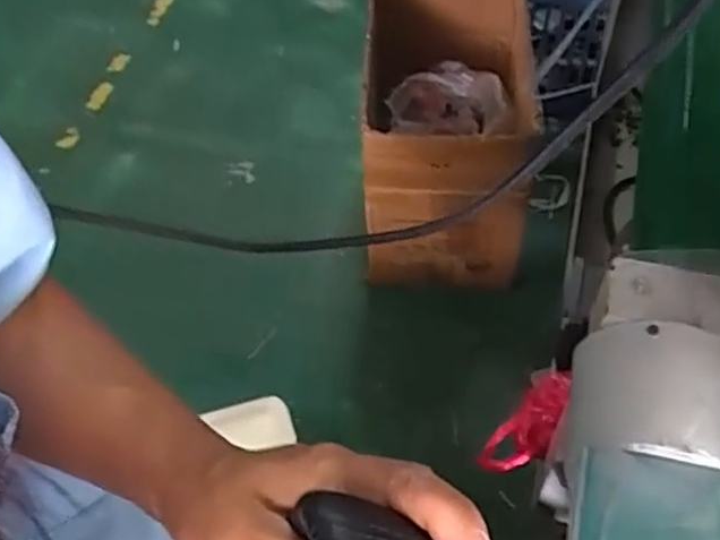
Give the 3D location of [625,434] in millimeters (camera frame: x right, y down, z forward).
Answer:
(124, 77, 329)

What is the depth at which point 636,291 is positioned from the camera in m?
0.381

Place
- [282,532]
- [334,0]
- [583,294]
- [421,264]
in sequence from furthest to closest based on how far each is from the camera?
[334,0] > [421,264] > [583,294] > [282,532]

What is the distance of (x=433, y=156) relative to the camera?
3.327 ft

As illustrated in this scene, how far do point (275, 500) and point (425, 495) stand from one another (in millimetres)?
62

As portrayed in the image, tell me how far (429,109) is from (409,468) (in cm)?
114.0

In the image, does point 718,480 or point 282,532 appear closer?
point 282,532

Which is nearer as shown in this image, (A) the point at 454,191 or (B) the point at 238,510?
(B) the point at 238,510

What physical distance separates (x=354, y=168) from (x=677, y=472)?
53.77 inches

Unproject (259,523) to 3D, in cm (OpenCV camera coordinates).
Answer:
(-3.3, 8.4, 24.9)

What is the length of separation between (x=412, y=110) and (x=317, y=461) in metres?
1.154

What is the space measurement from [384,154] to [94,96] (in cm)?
97.4

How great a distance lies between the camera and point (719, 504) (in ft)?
1.022

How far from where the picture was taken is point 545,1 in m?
1.531

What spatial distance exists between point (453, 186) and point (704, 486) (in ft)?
2.571

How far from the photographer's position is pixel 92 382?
32.0cm

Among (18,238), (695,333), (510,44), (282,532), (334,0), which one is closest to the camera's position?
(282,532)

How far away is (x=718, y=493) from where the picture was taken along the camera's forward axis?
12.33 inches

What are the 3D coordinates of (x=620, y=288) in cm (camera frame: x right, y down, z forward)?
(14.2, 1.0, 38.4)

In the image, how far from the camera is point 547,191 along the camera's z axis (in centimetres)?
151.6

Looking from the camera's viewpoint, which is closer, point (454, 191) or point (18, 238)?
point (18, 238)

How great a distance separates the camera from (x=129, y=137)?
5.453 ft

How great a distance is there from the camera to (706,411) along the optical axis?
0.333 meters
